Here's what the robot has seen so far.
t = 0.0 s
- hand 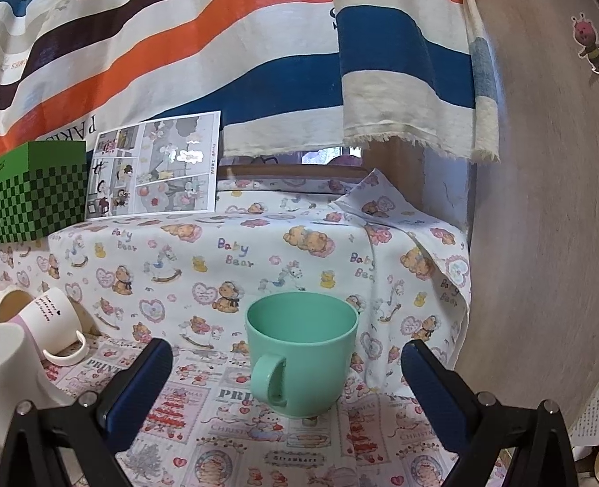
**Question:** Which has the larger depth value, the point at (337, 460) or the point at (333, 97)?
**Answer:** point at (333, 97)

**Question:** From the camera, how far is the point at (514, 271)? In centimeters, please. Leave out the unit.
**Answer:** 18.4

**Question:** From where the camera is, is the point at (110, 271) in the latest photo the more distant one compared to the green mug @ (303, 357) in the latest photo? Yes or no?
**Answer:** yes

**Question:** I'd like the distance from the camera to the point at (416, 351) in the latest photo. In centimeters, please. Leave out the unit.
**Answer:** 8.9

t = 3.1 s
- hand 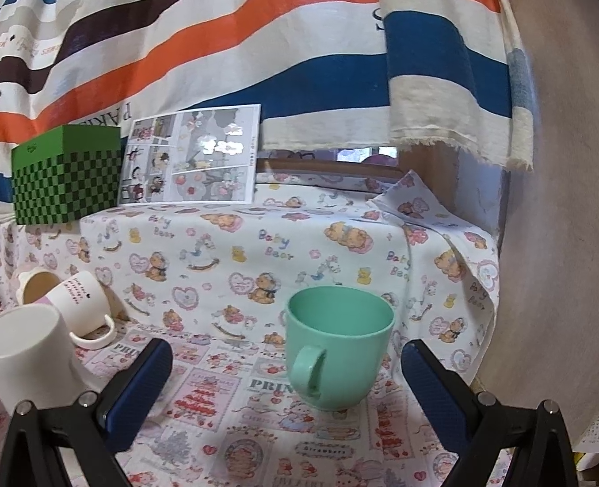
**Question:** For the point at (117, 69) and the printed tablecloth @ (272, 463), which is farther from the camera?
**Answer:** point at (117, 69)

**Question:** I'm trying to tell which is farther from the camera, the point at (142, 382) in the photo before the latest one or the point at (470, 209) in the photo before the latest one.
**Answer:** point at (470, 209) in the photo before the latest one

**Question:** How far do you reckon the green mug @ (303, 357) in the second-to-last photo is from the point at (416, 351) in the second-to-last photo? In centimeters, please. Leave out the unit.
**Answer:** 9.9

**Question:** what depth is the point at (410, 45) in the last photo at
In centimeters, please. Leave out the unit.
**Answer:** 15.9

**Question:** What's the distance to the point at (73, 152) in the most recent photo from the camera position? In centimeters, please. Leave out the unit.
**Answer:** 24.9

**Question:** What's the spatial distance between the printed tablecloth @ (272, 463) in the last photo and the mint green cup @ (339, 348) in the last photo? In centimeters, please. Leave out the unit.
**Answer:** 10.1

